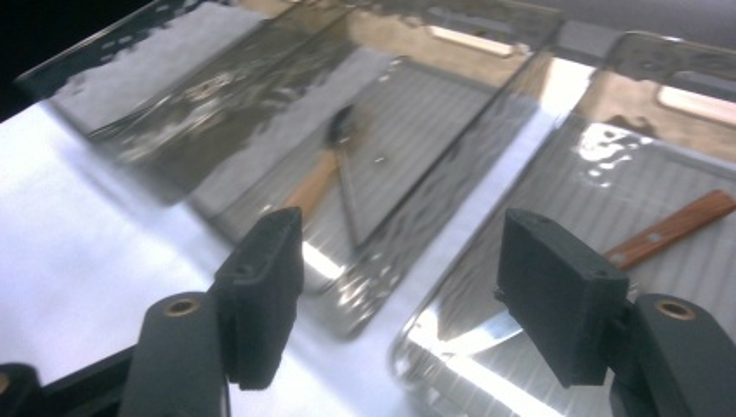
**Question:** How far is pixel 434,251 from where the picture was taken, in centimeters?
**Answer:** ~25.3 centimeters

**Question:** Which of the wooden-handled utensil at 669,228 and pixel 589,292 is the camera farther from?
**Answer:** the wooden-handled utensil at 669,228

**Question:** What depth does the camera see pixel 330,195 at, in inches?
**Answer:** ~11.4 inches

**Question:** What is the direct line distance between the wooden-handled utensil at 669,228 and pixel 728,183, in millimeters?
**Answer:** ~67 millimeters

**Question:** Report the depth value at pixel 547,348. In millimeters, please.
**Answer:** ~80 millimeters

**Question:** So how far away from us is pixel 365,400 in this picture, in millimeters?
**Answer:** ~205 millimeters

